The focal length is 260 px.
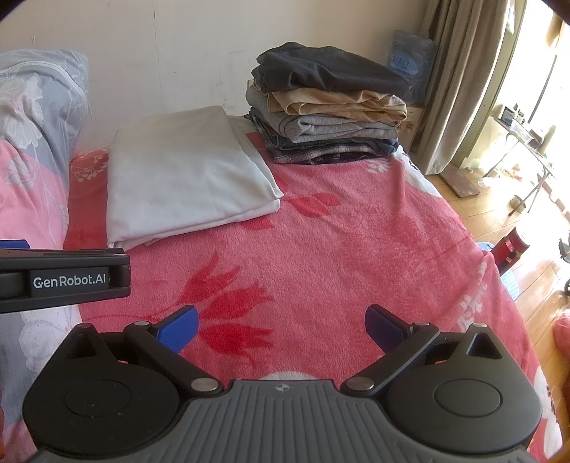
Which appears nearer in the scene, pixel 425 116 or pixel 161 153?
pixel 161 153

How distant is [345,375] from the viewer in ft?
0.886

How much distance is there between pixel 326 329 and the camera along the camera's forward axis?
0.305 m

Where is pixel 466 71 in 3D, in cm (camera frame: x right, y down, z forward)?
(88.0, -84.4, 84.9)

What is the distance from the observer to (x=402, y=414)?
46 mm

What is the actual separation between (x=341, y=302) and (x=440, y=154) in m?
1.326

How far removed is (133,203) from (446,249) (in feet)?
1.589

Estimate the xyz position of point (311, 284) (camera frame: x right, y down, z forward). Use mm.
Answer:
(35, 49, 341)

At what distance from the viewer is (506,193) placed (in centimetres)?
144.4

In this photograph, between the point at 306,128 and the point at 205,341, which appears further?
the point at 306,128

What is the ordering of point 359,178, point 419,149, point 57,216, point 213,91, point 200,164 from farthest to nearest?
1. point 419,149
2. point 213,91
3. point 359,178
4. point 200,164
5. point 57,216

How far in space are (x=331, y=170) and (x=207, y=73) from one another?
0.924 m

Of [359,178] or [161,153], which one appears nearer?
[161,153]

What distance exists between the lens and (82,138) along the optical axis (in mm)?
960

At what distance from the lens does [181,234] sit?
0.367 meters

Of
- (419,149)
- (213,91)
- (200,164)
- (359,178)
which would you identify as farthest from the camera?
(419,149)

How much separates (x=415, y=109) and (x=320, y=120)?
46.74 inches

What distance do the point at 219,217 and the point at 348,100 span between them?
0.867ft

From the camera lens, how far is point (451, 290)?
335 mm

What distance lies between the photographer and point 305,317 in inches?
12.31

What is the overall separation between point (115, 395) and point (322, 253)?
1.104ft

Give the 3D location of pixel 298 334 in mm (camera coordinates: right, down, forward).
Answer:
(16, 103, 298)

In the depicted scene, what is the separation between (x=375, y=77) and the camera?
0.351 meters
